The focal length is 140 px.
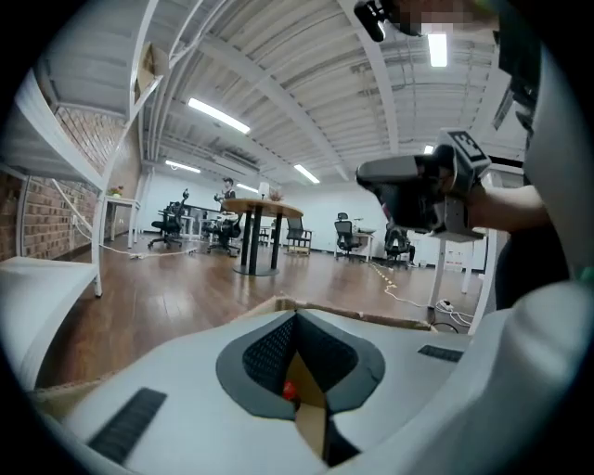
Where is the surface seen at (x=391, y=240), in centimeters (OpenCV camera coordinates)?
(219.8, 11.9, 293.4)

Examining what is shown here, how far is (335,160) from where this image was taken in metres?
3.62

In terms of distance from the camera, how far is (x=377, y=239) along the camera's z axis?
3.95m

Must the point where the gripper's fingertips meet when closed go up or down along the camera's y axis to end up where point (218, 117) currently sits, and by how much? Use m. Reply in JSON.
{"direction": "up", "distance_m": 2.080}

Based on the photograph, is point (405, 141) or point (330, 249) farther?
point (330, 249)

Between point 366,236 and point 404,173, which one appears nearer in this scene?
point 404,173

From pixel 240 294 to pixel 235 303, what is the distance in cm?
14.5

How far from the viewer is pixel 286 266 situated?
2.05 metres

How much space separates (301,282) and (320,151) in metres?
3.66

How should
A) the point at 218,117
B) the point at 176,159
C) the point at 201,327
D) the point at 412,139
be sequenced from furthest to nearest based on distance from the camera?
the point at 176,159, the point at 412,139, the point at 218,117, the point at 201,327

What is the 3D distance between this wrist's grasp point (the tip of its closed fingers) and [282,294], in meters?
0.99

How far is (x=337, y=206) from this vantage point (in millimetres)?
4688

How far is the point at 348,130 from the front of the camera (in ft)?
8.68

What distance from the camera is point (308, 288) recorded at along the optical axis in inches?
47.84

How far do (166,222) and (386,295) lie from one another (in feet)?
11.15

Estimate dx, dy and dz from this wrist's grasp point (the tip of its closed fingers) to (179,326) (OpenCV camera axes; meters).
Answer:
(-0.513, 0.337, 0.329)

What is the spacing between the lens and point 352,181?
4462 millimetres

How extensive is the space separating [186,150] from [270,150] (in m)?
2.65

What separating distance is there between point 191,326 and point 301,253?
11.483 feet

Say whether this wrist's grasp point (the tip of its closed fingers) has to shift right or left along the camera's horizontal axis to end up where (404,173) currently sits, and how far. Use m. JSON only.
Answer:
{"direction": "right", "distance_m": 0.111}

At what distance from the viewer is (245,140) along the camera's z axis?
3135 millimetres

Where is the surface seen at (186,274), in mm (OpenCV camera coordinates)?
(-1010, 352, 1067)

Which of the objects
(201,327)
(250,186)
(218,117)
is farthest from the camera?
(250,186)

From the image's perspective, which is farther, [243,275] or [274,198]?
[274,198]

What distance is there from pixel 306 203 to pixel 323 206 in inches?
27.05

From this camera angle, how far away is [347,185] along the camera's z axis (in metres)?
4.55

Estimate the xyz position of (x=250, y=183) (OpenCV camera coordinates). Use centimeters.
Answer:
(-184.1, -206.9, 520.2)
